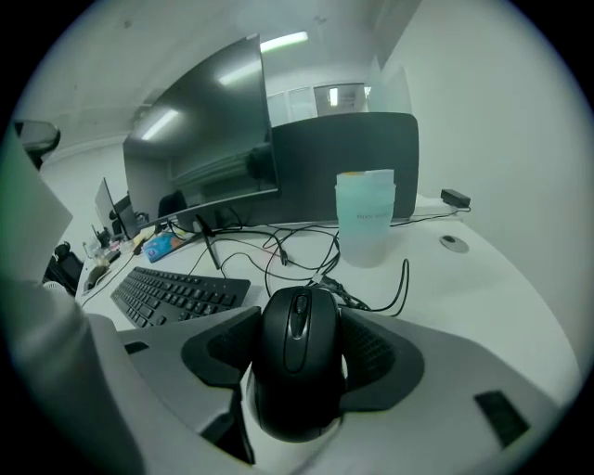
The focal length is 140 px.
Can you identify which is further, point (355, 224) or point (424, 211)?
point (424, 211)

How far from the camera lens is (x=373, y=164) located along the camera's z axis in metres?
0.25

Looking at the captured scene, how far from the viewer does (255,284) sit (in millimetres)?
234

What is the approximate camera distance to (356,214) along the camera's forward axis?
168 millimetres

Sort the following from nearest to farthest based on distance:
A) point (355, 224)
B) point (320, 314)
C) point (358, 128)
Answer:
point (320, 314) → point (355, 224) → point (358, 128)

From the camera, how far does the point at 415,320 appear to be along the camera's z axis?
0.410 feet

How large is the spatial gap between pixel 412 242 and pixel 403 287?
12.4 cm

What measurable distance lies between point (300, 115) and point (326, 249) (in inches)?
122.74

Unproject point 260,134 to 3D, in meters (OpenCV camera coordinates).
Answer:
(-0.066, -0.177, 0.204)

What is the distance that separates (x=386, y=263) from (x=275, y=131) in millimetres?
340

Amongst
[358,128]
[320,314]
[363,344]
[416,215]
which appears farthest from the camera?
[416,215]

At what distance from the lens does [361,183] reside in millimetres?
143

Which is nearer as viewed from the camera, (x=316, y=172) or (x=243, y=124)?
(x=243, y=124)

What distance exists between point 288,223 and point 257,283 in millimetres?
191

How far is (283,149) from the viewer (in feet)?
0.90

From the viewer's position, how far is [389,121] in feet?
0.66

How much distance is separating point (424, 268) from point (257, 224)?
0.40 m

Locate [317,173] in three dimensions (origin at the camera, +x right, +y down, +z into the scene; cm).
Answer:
(4.1, -14.2, 28.8)

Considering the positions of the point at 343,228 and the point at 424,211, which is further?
the point at 424,211

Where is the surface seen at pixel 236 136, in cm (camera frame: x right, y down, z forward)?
(-11.6, -18.7, 21.3)

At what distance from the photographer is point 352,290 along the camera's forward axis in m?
0.18

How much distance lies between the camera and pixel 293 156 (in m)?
0.28

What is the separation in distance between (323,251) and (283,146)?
24.1cm
